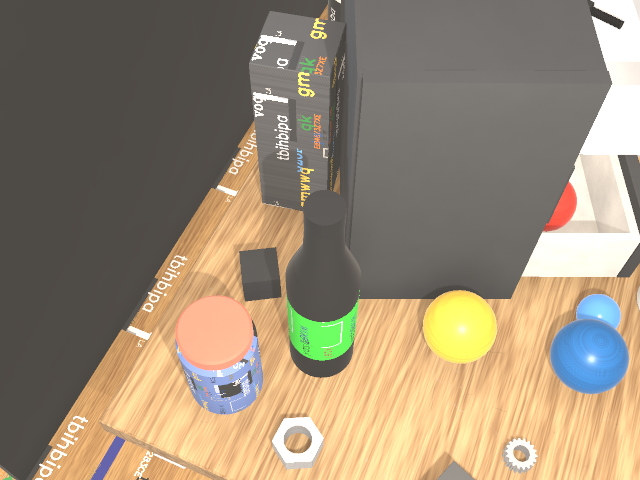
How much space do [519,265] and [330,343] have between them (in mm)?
192

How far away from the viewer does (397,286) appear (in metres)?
0.714

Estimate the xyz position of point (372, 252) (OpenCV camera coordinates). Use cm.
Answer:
(4.7, 1.1, 66.2)

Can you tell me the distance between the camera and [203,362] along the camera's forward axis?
578mm

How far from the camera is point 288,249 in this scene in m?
0.766

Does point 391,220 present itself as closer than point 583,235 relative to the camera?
Yes

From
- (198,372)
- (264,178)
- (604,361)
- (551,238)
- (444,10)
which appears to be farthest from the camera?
(264,178)

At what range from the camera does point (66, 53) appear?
1.019m

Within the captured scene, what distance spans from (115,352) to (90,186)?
16.20 inches

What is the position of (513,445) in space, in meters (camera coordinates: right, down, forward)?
(0.167, 0.177, 0.644)

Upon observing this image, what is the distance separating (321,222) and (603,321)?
0.328 meters

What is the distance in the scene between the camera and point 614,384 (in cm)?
64.7

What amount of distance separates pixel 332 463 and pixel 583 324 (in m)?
0.251

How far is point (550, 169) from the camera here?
562 mm

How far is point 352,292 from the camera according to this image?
0.578m

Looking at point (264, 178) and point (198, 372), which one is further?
point (264, 178)

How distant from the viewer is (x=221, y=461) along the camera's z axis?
25.52 inches
